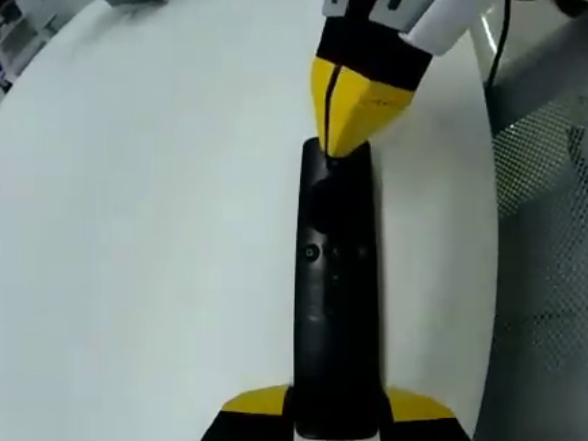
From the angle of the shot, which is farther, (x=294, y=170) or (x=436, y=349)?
(x=294, y=170)

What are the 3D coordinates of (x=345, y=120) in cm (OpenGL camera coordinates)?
(2.1, 4.3, -11.5)

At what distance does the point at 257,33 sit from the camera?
23.5 cm

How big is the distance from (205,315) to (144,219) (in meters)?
0.08

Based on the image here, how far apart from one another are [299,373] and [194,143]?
15.8 centimetres

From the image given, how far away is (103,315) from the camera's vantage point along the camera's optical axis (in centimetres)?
15.0

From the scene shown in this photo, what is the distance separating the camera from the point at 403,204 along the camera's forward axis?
5.92 inches

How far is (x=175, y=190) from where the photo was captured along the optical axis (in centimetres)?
17.4

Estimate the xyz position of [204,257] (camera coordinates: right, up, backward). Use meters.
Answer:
(-0.050, -0.019, -0.154)

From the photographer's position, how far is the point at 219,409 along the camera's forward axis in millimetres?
123

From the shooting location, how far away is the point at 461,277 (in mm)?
131

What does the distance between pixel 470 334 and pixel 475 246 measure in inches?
1.95

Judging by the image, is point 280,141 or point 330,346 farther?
point 280,141

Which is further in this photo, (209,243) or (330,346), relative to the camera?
(209,243)

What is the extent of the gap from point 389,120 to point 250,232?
0.09 meters

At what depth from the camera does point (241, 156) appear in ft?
0.58

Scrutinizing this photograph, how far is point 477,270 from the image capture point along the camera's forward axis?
0.429 ft

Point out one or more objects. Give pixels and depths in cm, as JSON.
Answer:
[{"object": "white oval table", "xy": [136, 196], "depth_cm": 17.8}, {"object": "long black remote control", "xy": [334, 291], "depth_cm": 12.6}]
